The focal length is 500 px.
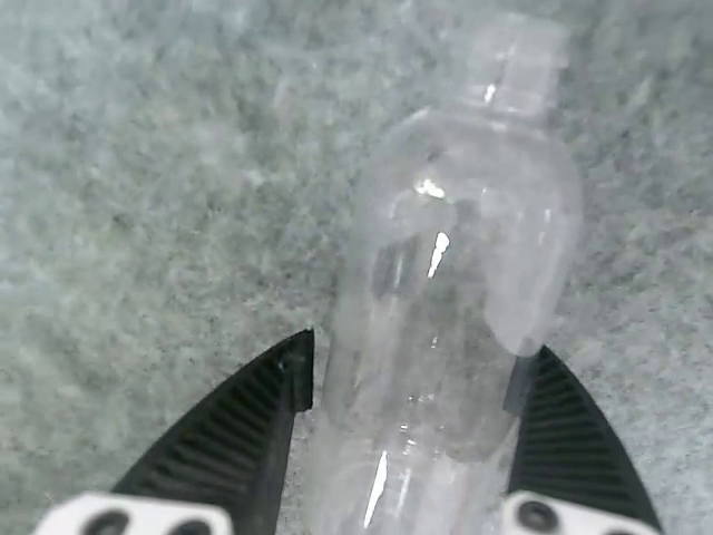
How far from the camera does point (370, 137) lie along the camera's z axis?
110 millimetres

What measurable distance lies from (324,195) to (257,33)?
0.116 feet

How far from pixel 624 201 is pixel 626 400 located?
55 mm

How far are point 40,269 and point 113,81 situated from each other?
48mm

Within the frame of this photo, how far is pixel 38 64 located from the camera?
10.4 centimetres

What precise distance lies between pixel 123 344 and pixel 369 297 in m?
0.06

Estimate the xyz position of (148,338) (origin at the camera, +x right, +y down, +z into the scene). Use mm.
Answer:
(-55, 18, 126)

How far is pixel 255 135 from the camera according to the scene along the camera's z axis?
4.30 inches

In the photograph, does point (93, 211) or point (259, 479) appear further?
point (93, 211)

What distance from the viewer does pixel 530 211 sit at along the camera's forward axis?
0.11m

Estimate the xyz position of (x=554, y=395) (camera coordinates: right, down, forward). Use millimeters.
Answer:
(39, 26, 105)

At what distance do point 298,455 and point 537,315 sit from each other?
71mm

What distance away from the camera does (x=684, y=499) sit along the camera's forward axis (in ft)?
0.48

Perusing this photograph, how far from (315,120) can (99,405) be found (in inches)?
3.67

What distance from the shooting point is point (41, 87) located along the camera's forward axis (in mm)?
105

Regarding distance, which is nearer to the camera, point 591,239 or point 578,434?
point 578,434

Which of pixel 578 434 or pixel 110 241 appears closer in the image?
pixel 578 434

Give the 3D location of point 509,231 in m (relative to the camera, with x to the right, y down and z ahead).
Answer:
(0.031, -0.008, 0.108)

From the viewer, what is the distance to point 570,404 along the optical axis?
0.334 ft

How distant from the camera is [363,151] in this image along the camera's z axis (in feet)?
0.36

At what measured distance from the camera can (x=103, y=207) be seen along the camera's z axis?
0.375ft
